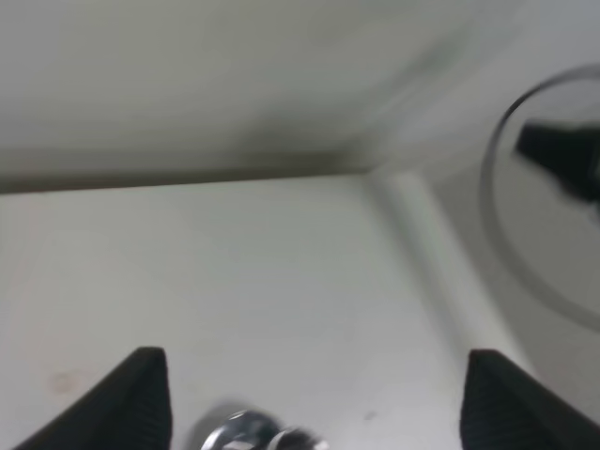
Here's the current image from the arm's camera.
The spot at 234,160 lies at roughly 56.0cm from the camera.
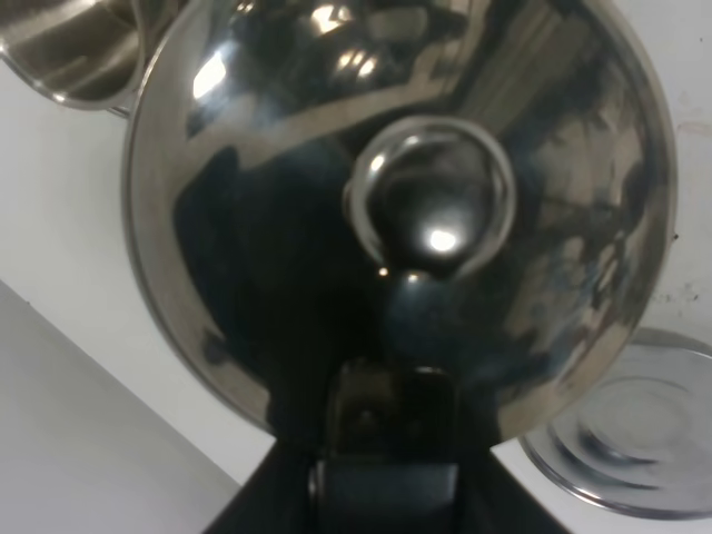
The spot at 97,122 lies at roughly 26.8cm from the camera.
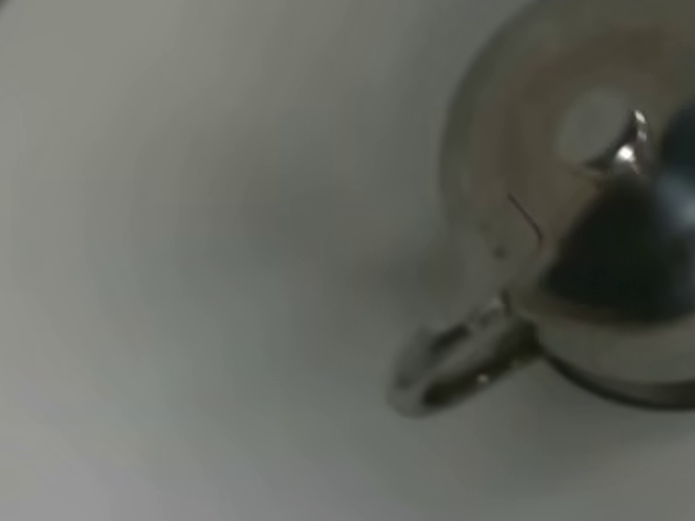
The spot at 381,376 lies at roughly 34.1cm from the camera.
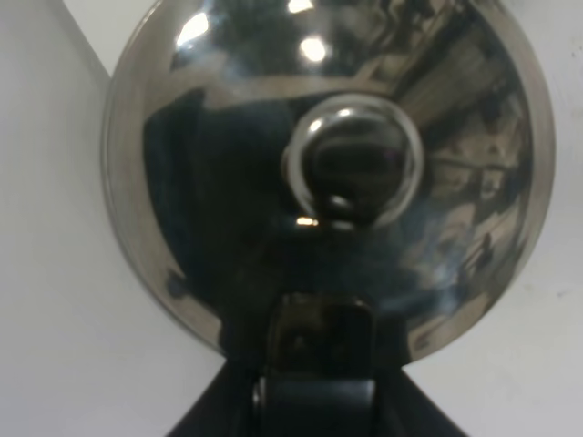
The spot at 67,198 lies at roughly 31.5cm from the camera.
